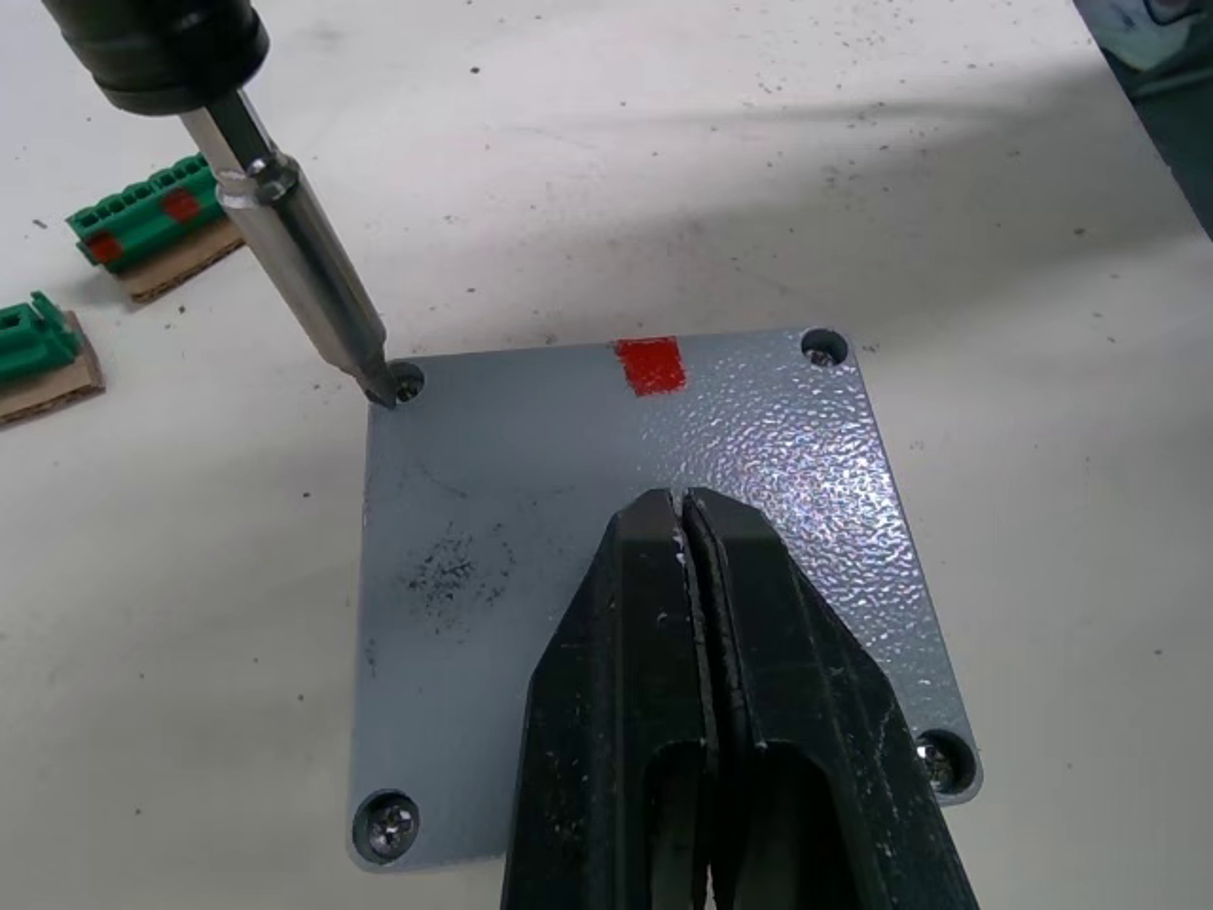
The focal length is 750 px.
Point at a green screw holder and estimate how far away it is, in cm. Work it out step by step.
Location: (40, 342)
Endpoints: (23, 303), (43, 370)
Span in pixels = √((43 − 23)² + (370 − 303)²) = 70 px
Actual span ≈ 1.6 cm
Depth = focal length × actual span ÷ span in pixels = 750 × 1.6 ÷ 70 = 17.1 cm
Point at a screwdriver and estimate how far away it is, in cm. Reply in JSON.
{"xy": [182, 57], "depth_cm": 7.0}
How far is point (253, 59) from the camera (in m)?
0.076
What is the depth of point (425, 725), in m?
0.089
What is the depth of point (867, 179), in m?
0.219
